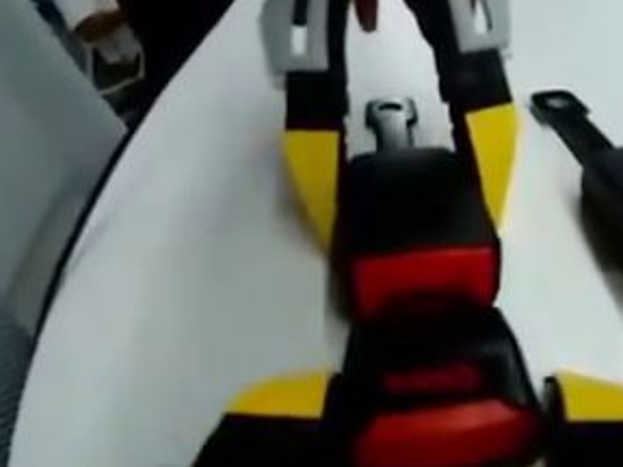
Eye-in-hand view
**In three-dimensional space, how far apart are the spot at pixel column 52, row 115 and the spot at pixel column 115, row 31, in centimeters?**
142cm.

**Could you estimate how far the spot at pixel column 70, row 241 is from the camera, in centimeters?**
23cm.

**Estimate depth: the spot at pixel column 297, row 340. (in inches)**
6in.

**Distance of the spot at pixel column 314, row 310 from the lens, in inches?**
6in.

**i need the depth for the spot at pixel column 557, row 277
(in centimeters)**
15cm.

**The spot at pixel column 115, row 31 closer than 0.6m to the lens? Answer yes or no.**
No.

